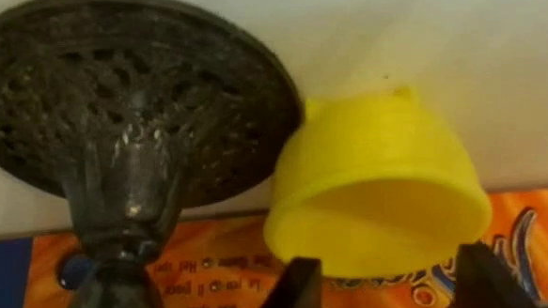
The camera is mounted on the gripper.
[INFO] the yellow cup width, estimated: 50 millimetres.
